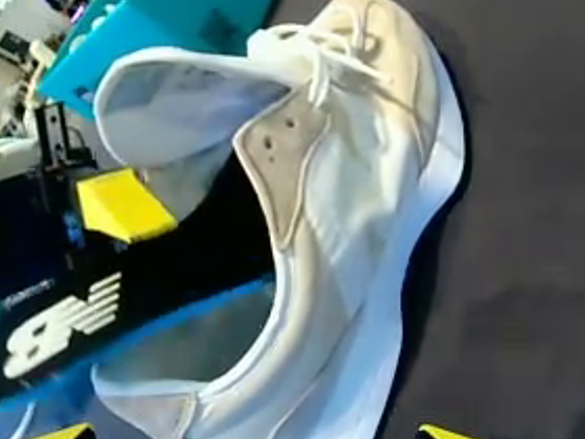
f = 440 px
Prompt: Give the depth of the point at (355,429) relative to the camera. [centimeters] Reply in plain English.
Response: Roughly 18.1 centimetres from the viewpoint.

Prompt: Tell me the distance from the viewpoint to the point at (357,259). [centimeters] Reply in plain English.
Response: Somewhere near 17.6 centimetres.

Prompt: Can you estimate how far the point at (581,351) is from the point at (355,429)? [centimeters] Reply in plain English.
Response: Around 10.6 centimetres.

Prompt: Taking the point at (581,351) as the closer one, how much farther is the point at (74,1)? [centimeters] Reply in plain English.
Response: About 576.4 centimetres.

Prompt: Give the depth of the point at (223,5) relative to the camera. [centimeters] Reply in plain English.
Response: Roughly 41.9 centimetres.

